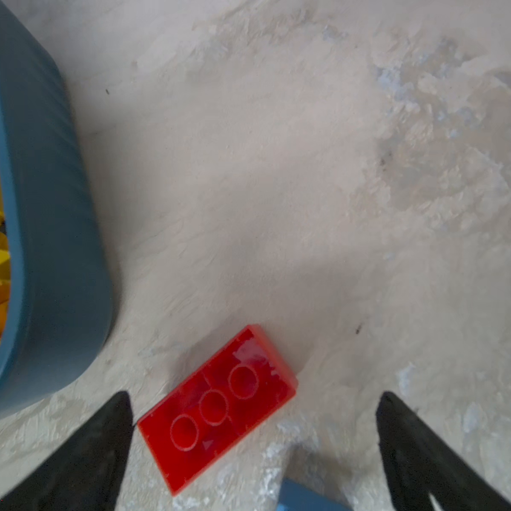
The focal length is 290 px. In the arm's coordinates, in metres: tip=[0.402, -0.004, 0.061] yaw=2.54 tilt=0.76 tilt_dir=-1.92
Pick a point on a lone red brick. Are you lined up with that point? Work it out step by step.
Lone red brick: at (218, 407)
Spot straight below the gripper: (264, 401)
Offset right in the picture ≈ -0.021 m
Offset up in the picture ≈ -0.003 m
Picture right, in the arm's axes = (cos(yaw), sin(yaw)) = (cos(2.54), sin(2.54)) = (-0.824, 0.566)
Picture up, in the arm's axes = (-sin(yaw), cos(yaw)) = (-0.566, -0.824)
Move = offset right × picture right + offset up × picture up = -0.021 × (-0.824, 0.566) + (-0.003) × (-0.566, -0.824) = (0.019, -0.009) m
Goal = tip + move = (0.402, -0.004) + (0.019, -0.009) = (0.421, -0.013) m
Length of the move = √(0.019² + (-0.009)²) = 0.021 m
Lined up (within 0.02 m)? 0.021 ≥ 0.02, so no
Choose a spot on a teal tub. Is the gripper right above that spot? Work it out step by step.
Teal tub: at (50, 222)
Spot straight below the gripper: (264, 401)
Offset right in the picture ≈ -0.084 m
Offset up in the picture ≈ 0.067 m
Picture right, in the arm's axes = (cos(yaw), sin(yaw)) = (cos(2.54), sin(2.54)) = (-0.824, 0.566)
Picture up, in the arm's axes = (-sin(yaw), cos(yaw)) = (-0.566, -0.824)
Move = offset right × picture right + offset up × picture up = -0.084 × (-0.824, 0.566) + 0.067 × (-0.566, -0.824) = (0.031, -0.103) m
Goal = tip + move = (0.402, -0.004) + (0.031, -0.103) = (0.433, -0.107) m
Length of the move = √(0.031² + (-0.103)²) = 0.108 m
Lined up (within 0.02 m)? 0.108 ≥ 0.02, so no
